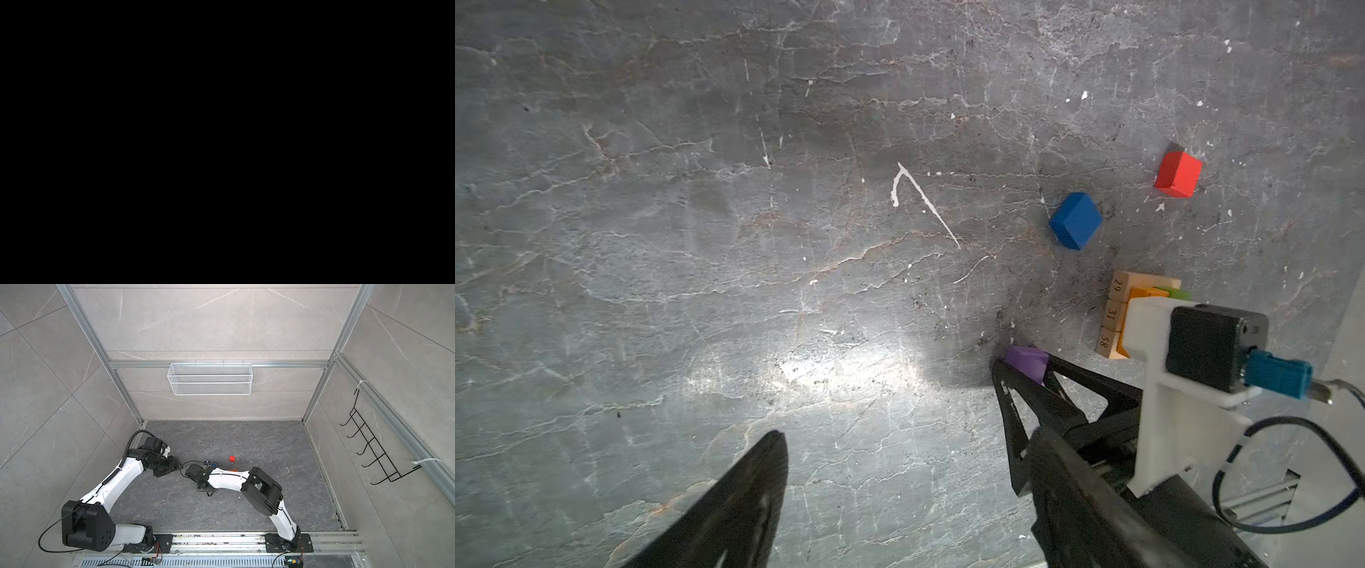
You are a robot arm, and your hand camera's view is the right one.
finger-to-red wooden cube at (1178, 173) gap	0.31 m
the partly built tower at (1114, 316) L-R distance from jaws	0.19 m to the right
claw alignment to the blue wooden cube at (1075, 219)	0.13 m to the right, then 0.01 m up
